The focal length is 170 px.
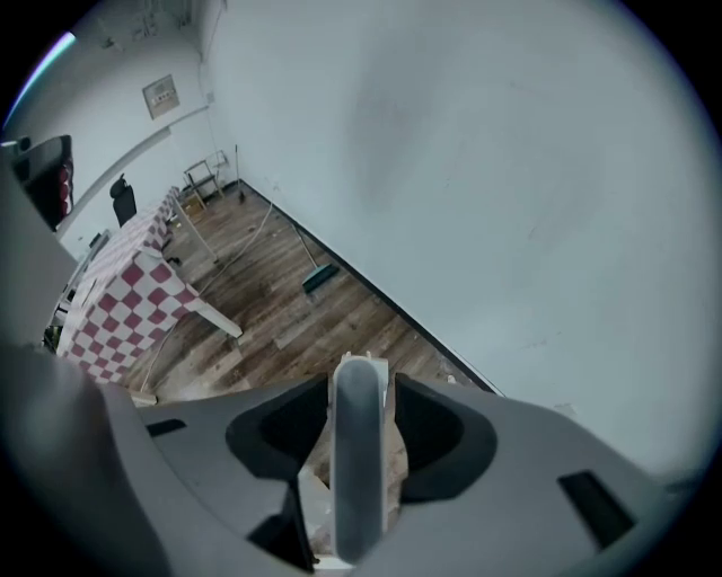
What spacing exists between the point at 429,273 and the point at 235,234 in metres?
1.812

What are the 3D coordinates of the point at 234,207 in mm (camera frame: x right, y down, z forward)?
(-1655, -1069, 1763)

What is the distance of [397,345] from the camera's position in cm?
86.3

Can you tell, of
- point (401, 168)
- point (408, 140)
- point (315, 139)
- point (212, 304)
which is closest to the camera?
point (408, 140)

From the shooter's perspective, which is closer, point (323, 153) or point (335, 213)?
point (323, 153)

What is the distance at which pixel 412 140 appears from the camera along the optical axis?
1.147 ft

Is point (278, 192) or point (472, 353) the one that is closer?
point (472, 353)

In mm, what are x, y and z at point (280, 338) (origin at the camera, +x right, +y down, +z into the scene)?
(-467, 272, 894)

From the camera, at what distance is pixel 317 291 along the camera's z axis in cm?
105.9

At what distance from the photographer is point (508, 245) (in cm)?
33.4

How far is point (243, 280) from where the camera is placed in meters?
1.129

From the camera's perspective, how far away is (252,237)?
139.9cm

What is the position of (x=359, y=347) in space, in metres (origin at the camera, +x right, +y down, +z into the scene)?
(-0.018, 0.298, 0.865)

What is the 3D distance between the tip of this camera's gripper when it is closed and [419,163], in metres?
0.507

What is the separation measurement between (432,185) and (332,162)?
0.463 metres

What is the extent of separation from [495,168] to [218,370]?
1.440 metres

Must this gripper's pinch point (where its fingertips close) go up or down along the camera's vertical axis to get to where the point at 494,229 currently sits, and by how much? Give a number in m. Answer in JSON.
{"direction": "up", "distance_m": 0.203}

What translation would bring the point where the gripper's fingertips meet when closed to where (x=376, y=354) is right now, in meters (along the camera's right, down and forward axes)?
(0.076, 0.274, 0.735)

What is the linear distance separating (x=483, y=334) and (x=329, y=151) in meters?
0.940

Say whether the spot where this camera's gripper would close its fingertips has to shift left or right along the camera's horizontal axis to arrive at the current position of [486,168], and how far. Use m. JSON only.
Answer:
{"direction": "right", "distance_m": 0.275}

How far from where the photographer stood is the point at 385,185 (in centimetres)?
51.2

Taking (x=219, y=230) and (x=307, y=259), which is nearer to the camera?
(x=307, y=259)

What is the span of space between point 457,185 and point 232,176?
3.355 meters

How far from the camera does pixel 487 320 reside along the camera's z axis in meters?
0.504

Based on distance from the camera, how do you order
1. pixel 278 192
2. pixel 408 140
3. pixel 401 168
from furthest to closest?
pixel 278 192 → pixel 401 168 → pixel 408 140

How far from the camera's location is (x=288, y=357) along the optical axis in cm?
83.7

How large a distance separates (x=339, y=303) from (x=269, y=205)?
1.575 m
